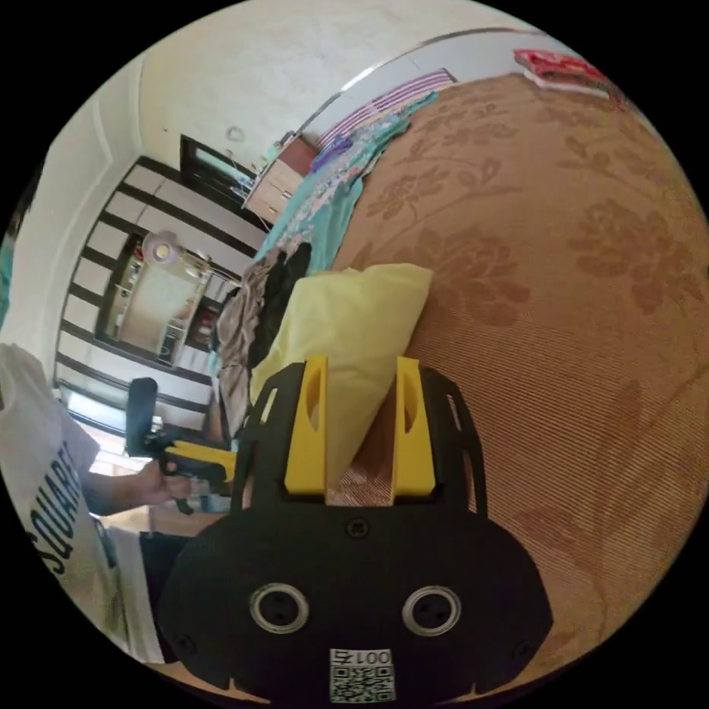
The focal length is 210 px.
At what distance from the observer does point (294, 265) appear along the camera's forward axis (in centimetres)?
63.8

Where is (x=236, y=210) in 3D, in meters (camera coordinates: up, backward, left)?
(2.594, -2.997, 2.115)

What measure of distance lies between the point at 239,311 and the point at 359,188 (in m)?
0.59

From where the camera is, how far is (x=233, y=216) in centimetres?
303.9

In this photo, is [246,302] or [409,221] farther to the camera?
[246,302]

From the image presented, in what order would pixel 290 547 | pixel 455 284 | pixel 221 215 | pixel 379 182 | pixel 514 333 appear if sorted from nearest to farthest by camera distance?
pixel 290 547
pixel 514 333
pixel 455 284
pixel 379 182
pixel 221 215

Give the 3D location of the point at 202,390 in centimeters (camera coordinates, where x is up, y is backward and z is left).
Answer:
(-71.3, -366.1, 309.5)

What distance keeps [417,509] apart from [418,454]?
2.2cm

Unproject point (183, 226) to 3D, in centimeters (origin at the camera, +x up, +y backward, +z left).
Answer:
(216.9, -252.3, 285.1)

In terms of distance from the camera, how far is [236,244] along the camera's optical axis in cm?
326.9

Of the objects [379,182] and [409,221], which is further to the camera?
[379,182]

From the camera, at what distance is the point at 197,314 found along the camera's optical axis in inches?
131.69

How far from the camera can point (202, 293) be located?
3213 mm

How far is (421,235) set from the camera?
32.2 centimetres

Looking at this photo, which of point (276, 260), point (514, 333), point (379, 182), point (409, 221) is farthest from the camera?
point (276, 260)

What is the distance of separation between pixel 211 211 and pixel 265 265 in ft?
11.83

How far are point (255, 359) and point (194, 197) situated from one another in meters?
4.11

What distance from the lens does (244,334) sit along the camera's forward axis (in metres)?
0.64

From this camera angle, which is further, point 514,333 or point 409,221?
point 409,221

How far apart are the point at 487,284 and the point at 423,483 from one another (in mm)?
243

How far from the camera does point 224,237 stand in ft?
10.13

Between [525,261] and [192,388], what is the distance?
15.810ft

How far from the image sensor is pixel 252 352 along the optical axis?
0.59 m
